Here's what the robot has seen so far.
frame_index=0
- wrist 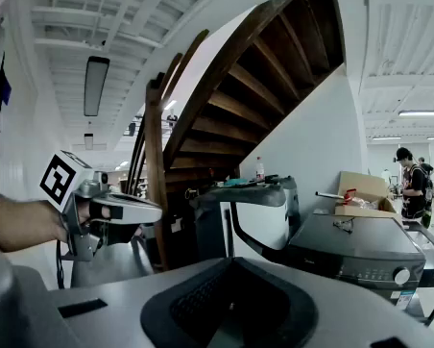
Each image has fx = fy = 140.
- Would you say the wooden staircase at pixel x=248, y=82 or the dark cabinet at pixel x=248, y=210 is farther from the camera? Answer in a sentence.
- The wooden staircase is further.
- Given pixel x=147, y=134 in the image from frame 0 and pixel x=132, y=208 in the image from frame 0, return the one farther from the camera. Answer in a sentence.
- It would be pixel x=147, y=134 in the image from frame 0.
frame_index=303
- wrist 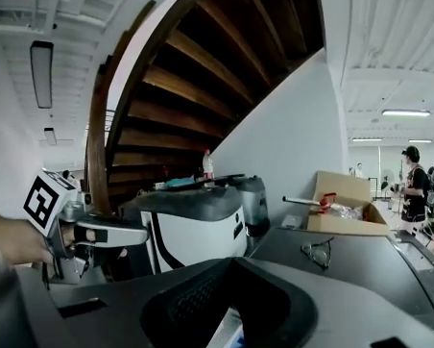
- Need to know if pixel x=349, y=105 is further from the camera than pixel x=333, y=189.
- Yes
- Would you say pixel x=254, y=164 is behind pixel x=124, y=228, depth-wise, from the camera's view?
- Yes
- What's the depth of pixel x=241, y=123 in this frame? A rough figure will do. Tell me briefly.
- 178 centimetres or so.
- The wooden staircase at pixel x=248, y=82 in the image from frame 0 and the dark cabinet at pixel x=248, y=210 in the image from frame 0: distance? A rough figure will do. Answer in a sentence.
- I'd say 107 centimetres.
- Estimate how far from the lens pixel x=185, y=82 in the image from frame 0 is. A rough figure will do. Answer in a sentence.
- Pixel x=185, y=82 in the image from frame 0 sits about 138 centimetres away.
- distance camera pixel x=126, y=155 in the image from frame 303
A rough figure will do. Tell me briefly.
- About 138 centimetres from the camera.
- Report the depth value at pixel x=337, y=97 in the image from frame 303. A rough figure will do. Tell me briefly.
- Roughly 117 centimetres.
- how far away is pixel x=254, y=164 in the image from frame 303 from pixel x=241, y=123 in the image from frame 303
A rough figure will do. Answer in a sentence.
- It comes to 56 centimetres.
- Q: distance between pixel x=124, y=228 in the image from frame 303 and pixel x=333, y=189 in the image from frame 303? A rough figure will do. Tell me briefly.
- 160 centimetres or so.
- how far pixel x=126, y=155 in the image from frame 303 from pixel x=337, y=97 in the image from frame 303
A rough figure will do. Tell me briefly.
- About 230 centimetres, straight-line.
